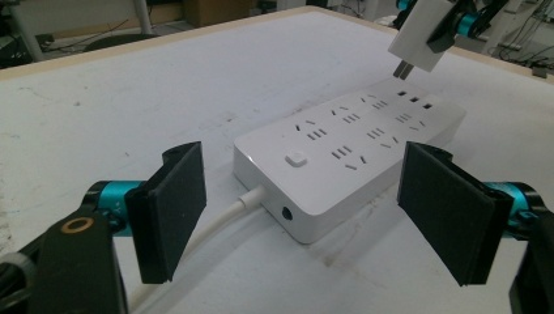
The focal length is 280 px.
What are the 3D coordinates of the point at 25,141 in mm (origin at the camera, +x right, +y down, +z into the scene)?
(-203, -11, 227)

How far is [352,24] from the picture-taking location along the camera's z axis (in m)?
0.595

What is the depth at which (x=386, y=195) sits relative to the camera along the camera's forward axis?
21.3 cm

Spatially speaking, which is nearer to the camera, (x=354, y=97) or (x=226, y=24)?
(x=354, y=97)

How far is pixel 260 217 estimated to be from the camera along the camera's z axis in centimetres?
18.9

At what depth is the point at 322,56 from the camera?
1.410 feet

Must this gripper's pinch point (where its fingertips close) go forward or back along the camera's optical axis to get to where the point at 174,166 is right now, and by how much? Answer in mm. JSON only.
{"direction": "back", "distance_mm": 29}

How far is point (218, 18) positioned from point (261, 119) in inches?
126.14

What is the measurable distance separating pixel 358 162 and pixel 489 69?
1.385 feet

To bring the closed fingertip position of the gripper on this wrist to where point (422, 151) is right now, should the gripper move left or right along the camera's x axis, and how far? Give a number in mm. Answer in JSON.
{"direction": "right", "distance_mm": 39}

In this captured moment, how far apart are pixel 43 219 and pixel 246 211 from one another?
0.126 meters

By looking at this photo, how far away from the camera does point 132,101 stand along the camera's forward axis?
0.944 feet

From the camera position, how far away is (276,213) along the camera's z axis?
18.3 cm

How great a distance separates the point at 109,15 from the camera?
174.9 cm

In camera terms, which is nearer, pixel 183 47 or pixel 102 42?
pixel 183 47

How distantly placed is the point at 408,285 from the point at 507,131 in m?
0.258

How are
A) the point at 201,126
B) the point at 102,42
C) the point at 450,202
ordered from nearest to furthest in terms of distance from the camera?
the point at 450,202, the point at 201,126, the point at 102,42

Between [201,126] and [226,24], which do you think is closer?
[201,126]

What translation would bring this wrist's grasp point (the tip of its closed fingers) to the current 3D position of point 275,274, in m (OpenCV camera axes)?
(-0.011, 0.060, 0.046)

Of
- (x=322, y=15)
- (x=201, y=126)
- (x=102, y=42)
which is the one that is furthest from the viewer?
(x=102, y=42)

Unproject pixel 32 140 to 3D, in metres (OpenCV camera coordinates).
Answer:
(-0.199, -0.013, 0.229)

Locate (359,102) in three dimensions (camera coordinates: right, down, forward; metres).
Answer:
(0.078, -0.050, 0.263)

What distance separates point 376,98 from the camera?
10.71 inches

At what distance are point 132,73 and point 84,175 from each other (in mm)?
173

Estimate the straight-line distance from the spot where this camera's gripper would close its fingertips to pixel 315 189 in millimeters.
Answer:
64

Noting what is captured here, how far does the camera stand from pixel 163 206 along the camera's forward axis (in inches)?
2.90

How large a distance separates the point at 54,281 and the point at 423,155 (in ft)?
0.329
